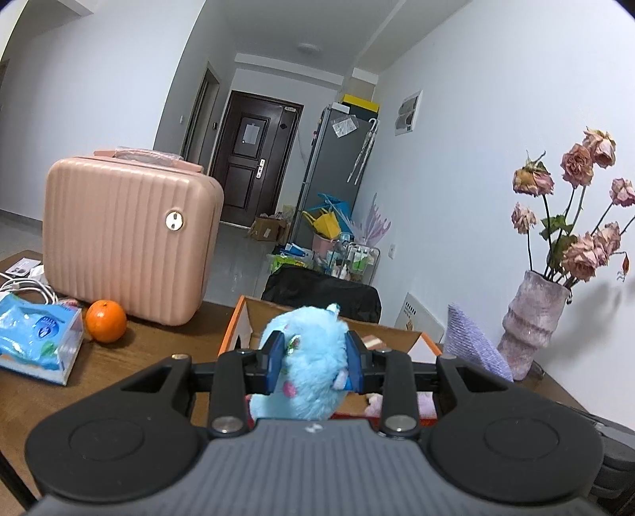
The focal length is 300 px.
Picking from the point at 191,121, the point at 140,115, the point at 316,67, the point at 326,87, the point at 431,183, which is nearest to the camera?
the point at 431,183

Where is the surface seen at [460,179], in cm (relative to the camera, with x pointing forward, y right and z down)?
(126.8, 70.0, -41.3)

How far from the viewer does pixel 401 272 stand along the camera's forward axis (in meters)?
1.701

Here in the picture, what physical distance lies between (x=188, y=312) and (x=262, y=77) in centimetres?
464.3

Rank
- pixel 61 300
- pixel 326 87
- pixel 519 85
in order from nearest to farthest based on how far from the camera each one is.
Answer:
pixel 61 300, pixel 519 85, pixel 326 87

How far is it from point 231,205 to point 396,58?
3261 mm

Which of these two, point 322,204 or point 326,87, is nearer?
point 322,204

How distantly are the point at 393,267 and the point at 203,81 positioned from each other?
10.083ft

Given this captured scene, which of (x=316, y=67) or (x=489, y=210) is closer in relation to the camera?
(x=489, y=210)

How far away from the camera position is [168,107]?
7.107ft

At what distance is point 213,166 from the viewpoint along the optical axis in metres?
4.318

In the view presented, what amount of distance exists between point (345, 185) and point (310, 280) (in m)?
1.927

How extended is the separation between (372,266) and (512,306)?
5.052 ft

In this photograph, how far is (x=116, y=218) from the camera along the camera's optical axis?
347 mm

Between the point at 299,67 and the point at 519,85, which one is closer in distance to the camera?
the point at 519,85

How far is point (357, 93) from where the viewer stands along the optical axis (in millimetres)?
3225

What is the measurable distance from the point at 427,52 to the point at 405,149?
90.8cm

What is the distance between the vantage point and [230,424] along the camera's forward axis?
0.059m

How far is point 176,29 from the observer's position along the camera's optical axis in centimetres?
180.8

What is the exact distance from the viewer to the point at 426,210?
1.558 metres

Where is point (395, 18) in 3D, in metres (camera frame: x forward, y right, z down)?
(1.778, 0.670, -2.080)

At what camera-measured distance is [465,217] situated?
3.922ft

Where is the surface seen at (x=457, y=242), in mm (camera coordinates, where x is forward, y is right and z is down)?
(1231, 639, -102)
